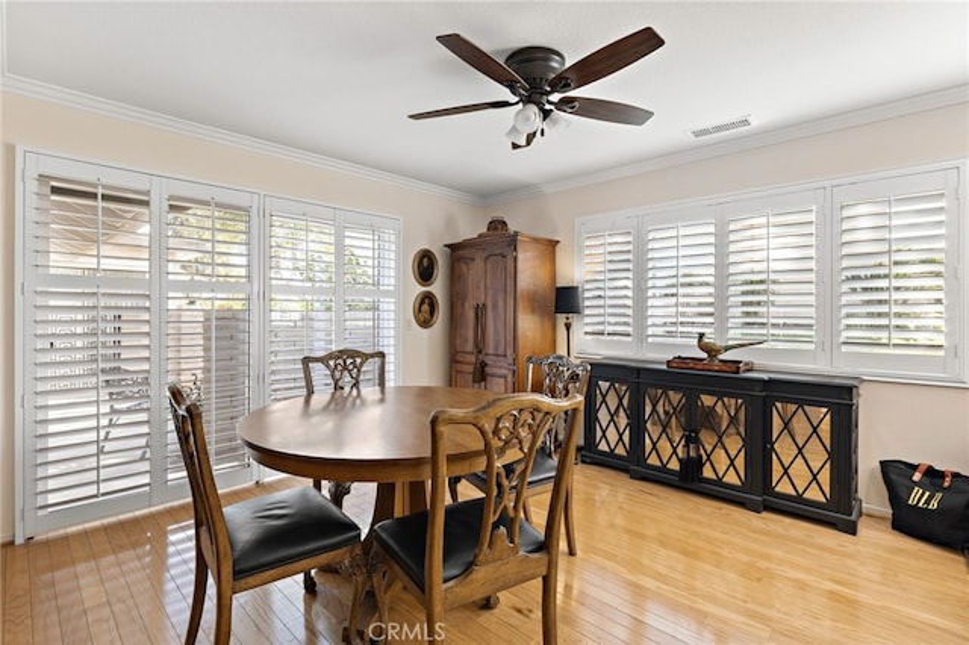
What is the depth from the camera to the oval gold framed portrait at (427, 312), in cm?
469.1
